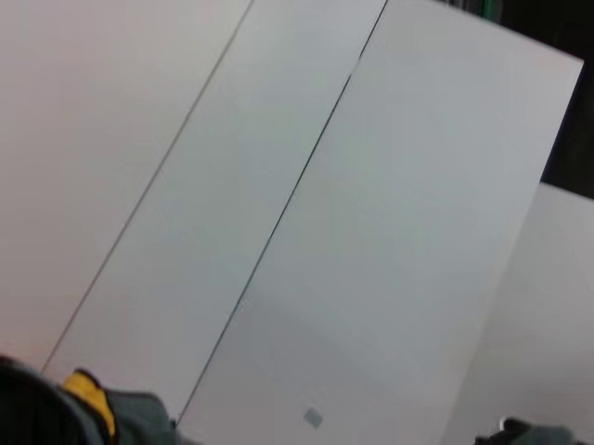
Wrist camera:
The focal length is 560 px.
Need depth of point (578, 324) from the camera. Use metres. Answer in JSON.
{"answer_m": 1.434}
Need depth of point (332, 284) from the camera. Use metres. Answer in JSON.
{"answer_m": 0.935}
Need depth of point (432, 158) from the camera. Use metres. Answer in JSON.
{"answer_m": 0.990}
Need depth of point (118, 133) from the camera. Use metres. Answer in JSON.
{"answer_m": 0.516}
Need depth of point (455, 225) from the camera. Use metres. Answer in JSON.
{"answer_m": 0.961}
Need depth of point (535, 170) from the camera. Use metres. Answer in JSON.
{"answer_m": 0.987}
